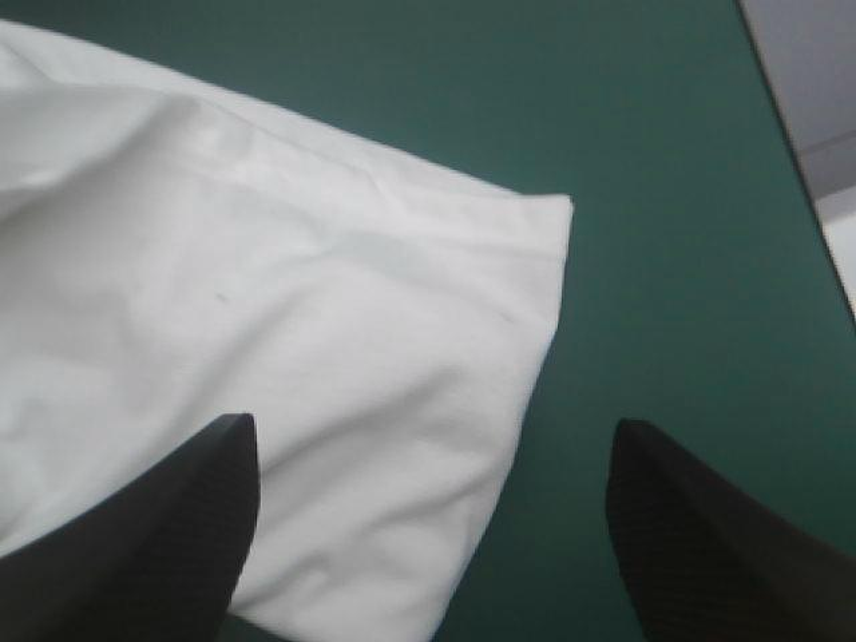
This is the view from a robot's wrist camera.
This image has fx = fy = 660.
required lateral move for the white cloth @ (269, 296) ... Left
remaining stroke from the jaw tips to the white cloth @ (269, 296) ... 12.2 centimeters
